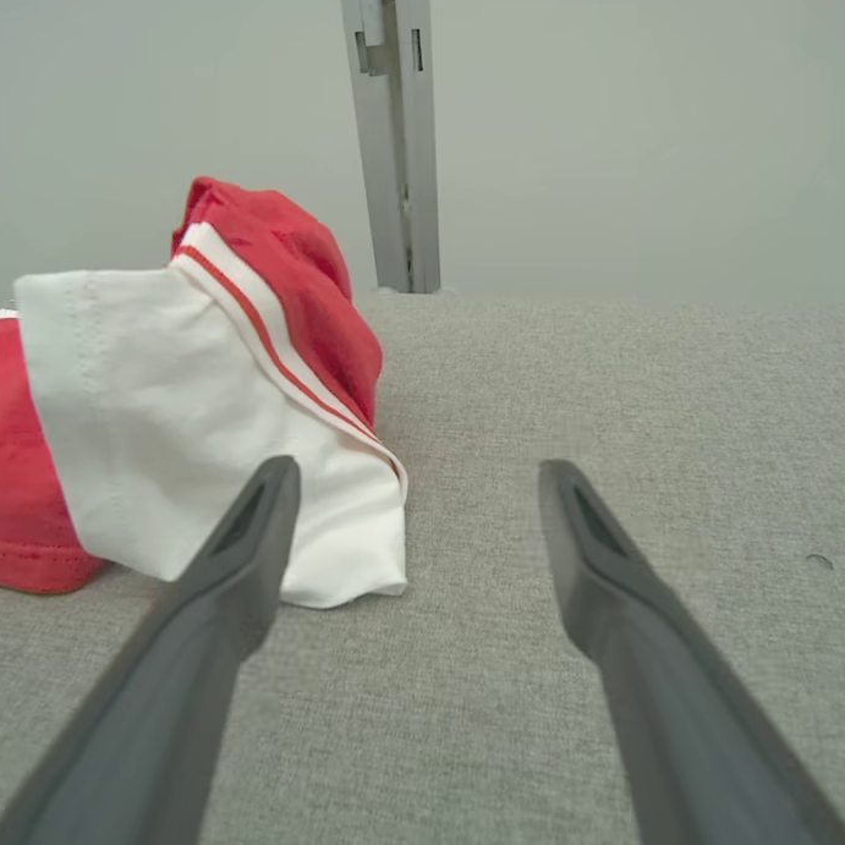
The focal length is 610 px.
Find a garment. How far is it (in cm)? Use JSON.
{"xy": [203, 358], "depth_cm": 16.7}
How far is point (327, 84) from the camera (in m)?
0.603
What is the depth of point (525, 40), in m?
0.545
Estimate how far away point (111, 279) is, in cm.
14.9
